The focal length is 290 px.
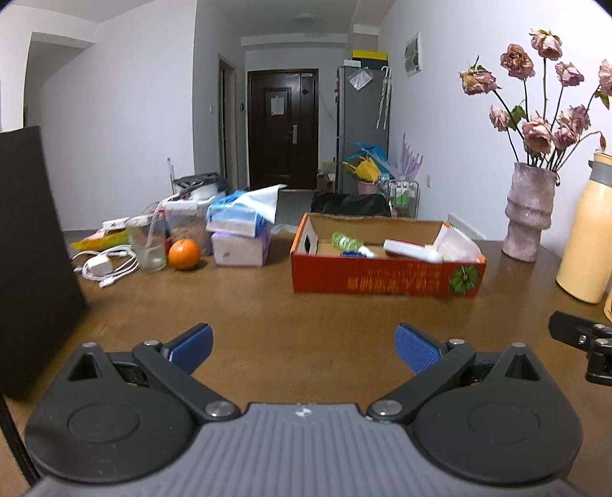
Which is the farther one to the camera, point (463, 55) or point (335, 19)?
point (335, 19)

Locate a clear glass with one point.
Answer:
(147, 243)

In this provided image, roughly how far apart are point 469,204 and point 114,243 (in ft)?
4.931

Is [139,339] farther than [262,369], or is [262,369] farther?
[139,339]

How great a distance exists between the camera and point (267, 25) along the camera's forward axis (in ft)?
10.151

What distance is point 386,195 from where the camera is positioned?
205.8 cm

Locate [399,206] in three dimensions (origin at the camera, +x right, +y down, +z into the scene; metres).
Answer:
(0.676, -0.348, 1.961)

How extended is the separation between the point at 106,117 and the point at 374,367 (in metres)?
3.313

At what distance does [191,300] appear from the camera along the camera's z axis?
1.411ft

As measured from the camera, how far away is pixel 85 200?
258.0cm

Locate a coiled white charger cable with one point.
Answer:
(105, 268)

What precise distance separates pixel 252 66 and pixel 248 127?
41.73 inches

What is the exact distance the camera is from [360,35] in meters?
2.818

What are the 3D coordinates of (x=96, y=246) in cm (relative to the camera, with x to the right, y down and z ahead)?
(-51.4, -2.2, 57.1)

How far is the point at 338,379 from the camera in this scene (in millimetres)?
289

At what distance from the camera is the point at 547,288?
0.440m

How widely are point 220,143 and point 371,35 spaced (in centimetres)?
242.7

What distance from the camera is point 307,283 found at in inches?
17.59

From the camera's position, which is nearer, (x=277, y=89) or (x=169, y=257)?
(x=169, y=257)

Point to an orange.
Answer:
(184, 254)
